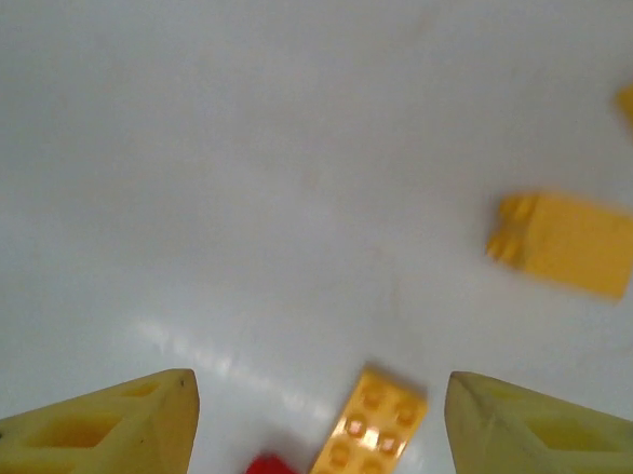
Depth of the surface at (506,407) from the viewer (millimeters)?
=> 73 mm.
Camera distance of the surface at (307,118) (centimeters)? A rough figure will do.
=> 19 cm.
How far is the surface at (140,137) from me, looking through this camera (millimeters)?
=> 199 mm.
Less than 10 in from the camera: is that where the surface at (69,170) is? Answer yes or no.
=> Yes.
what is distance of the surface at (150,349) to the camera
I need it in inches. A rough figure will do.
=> 8 in.
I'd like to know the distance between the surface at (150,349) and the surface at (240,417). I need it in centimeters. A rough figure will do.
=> 6 cm.
